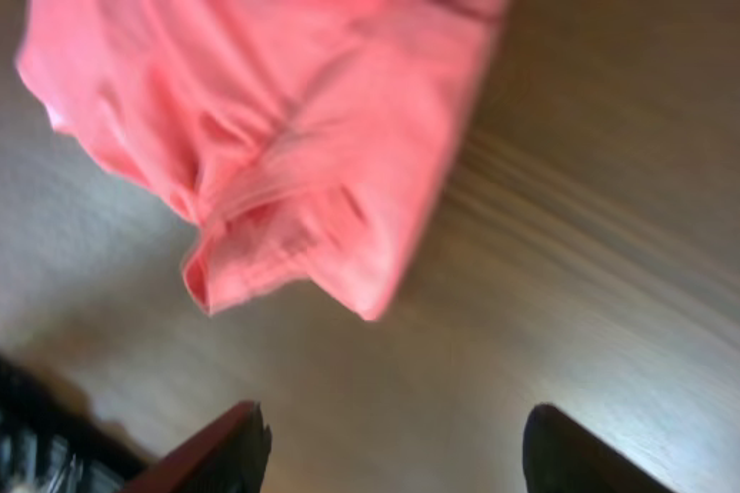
sideways and vertical correction to aim the gripper at the pink cloth at 270,107, in centimetres? Number only. Positive means right and up. -5.5, +4.6
What is the depth value of the pink cloth at 270,107, in centimetres? Number only. 20.1
